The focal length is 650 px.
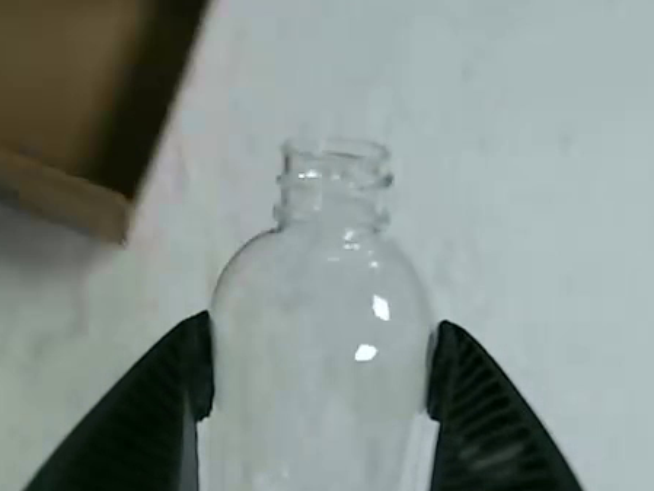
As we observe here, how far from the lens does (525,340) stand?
1.016ft

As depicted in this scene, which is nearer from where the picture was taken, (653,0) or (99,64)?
(99,64)

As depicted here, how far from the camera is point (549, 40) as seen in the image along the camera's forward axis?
1.174ft

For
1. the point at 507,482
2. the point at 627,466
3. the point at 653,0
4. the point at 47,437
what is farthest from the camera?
the point at 653,0

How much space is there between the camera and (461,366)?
12.2 centimetres

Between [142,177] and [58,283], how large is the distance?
0.05 metres

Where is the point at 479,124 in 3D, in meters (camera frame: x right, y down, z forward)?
(0.077, -0.061, 0.332)

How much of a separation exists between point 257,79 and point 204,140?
0.04 m

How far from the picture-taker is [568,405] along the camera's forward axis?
308mm

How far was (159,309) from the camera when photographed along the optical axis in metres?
0.26

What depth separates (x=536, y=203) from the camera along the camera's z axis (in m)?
0.33

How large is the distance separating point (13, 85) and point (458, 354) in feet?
0.72

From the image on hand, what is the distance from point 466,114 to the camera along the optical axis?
33.0 centimetres

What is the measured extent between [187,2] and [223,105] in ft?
0.16

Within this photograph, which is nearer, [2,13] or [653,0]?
[2,13]

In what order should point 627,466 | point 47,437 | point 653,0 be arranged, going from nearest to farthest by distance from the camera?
point 47,437
point 627,466
point 653,0

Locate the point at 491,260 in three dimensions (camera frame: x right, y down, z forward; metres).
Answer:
(0.079, 0.007, 0.315)

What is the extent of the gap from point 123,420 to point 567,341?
0.854 feet

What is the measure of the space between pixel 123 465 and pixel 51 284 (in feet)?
0.58

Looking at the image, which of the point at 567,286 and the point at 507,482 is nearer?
the point at 507,482

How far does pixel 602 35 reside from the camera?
371 mm

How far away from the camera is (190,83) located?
28.8 cm

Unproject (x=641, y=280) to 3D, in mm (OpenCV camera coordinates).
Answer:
(164, 18, 340)
